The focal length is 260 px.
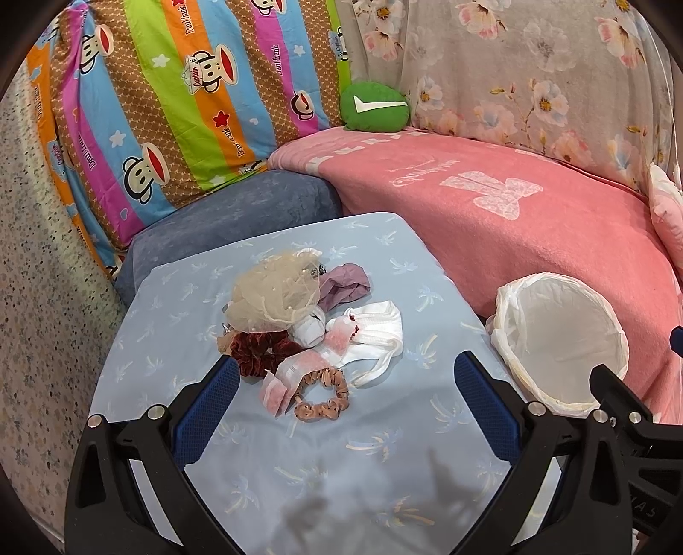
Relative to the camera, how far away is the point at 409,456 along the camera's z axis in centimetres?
21.4

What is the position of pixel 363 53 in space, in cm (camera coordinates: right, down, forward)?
(8.2, -113.9, 95.8)

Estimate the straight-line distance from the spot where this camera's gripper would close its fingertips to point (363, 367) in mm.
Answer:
188

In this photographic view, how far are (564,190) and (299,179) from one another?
0.859 meters

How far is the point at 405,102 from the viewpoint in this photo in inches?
43.22

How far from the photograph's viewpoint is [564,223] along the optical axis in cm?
41.2

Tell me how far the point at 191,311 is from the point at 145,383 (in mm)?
162

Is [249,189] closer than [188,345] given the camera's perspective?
No

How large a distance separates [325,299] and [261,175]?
0.864 metres

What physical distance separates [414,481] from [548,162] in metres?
1.047

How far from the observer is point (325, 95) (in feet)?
3.432

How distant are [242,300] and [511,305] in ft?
1.171

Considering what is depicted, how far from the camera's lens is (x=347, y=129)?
1.181 meters

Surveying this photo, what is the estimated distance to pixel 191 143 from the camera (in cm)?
75.3

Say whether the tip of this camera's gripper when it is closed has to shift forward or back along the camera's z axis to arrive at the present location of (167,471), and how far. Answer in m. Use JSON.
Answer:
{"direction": "back", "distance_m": 0.090}

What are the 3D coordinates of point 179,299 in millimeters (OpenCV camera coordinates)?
(-339, 42, 450)

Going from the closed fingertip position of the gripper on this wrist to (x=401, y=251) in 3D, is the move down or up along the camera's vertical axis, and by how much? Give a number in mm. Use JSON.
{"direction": "up", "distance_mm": 85}

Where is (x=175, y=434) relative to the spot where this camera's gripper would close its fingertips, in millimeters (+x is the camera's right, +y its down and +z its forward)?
(-52, 13, -74)

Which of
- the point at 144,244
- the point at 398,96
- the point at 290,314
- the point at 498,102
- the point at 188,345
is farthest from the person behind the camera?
the point at 398,96

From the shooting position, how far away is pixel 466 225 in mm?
487

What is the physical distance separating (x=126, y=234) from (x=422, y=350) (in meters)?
1.056

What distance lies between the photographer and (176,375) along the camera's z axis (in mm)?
314

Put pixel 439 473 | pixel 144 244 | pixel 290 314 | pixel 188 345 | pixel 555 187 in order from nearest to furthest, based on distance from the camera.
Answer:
1. pixel 439 473
2. pixel 290 314
3. pixel 188 345
4. pixel 555 187
5. pixel 144 244

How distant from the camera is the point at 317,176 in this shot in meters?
0.863

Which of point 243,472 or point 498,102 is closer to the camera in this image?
point 243,472

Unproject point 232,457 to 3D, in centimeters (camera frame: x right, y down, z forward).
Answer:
(-12.8, 19.9, 22.1)

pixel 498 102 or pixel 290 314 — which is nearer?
pixel 290 314
